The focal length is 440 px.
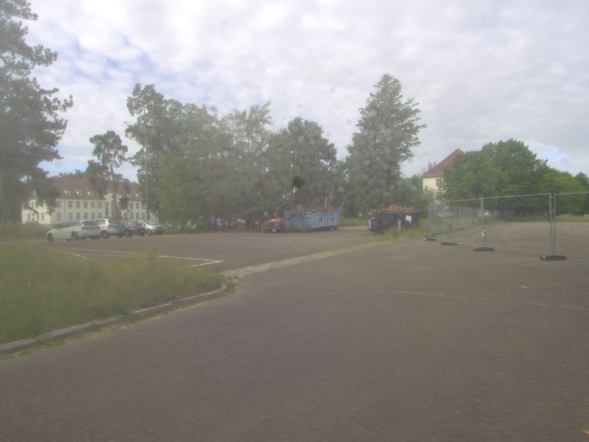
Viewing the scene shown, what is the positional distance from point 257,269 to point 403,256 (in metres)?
5.77

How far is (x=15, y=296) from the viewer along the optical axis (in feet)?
20.2

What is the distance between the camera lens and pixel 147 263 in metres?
9.45

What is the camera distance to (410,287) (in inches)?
365

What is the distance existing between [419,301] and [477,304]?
0.91m

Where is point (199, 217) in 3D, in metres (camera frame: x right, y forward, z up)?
(-8.68, 38.86, 0.36)

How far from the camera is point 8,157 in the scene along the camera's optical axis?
22223 millimetres

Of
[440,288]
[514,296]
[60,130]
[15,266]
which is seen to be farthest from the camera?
[60,130]

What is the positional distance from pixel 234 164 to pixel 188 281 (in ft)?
99.3

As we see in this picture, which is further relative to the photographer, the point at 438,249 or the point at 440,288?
the point at 438,249

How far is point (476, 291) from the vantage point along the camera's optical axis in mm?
8708

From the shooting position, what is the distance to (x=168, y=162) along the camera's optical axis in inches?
1381

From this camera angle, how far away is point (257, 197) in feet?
115

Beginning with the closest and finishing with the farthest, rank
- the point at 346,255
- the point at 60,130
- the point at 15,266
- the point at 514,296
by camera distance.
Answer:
the point at 15,266 → the point at 514,296 → the point at 346,255 → the point at 60,130

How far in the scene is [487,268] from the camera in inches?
488

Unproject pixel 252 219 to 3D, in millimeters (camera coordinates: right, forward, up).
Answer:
(-3358, 34168, 147)

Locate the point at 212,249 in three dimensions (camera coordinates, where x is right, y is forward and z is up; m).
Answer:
(-3.53, 18.34, -1.18)

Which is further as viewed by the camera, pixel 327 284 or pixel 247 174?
pixel 247 174

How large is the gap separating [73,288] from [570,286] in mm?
9704

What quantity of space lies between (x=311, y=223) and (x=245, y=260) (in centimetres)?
2016

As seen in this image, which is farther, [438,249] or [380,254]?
[438,249]

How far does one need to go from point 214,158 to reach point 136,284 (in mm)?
26815

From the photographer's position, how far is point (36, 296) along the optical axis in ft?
20.6
